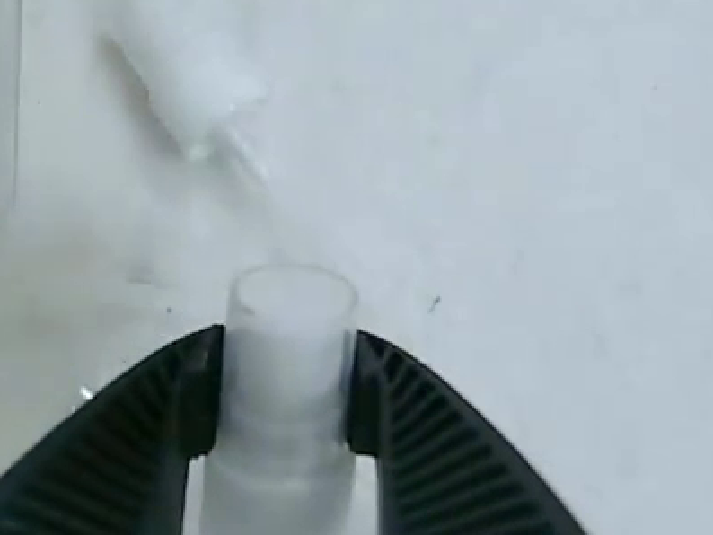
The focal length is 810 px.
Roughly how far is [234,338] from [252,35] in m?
0.098

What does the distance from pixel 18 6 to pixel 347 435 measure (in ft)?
0.426

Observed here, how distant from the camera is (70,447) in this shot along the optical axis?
0.099 m

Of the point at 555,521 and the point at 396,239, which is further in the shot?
the point at 396,239

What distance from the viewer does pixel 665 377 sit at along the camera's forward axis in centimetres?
21.3

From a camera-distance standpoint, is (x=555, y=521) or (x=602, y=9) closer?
(x=555, y=521)

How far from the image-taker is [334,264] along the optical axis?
7.84 inches

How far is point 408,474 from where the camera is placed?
0.099m

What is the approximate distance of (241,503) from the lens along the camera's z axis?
5.18 inches

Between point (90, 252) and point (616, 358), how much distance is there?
0.133 metres

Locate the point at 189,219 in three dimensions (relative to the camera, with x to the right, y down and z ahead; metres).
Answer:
(-0.040, -0.011, 0.193)

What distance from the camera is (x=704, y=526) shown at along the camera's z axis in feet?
0.698

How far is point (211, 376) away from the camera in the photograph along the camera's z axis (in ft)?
0.406

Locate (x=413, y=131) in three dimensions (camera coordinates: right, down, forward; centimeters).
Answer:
(1.4, -3.4, 20.3)

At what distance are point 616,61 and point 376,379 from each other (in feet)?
0.434

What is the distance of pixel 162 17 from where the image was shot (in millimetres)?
187

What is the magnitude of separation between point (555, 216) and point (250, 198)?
7.8 cm

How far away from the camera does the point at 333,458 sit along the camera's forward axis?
131mm

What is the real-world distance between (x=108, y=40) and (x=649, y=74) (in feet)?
0.454

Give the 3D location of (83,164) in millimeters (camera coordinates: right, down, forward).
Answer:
(-65, -25, 189)
